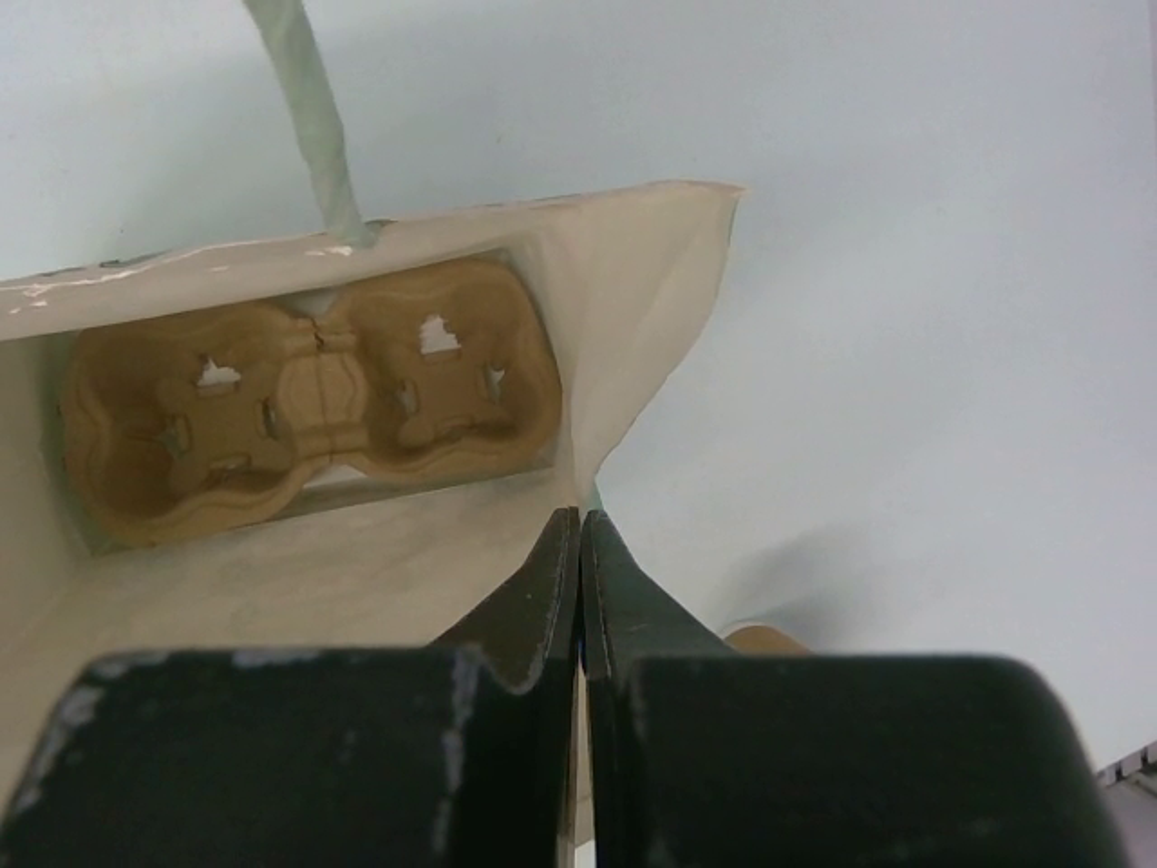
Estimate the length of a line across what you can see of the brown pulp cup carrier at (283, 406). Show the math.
Real span ~ 21.7 cm
Opposite edges: (64, 448), (553, 355)
Span in the image = sqrt((553 - 64)**2 + (448 - 355)**2) = 498 px
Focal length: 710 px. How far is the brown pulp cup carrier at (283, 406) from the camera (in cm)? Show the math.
Depth = focal length * real span / span in the image = 710 * 21.7 / 498 = 30.9 cm
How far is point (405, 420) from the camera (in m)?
0.36
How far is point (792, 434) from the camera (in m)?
0.45
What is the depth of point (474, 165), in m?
0.37
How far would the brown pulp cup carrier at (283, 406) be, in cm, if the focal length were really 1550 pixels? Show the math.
Depth = focal length * real span / span in the image = 1550 * 21.7 / 498 = 67.5 cm
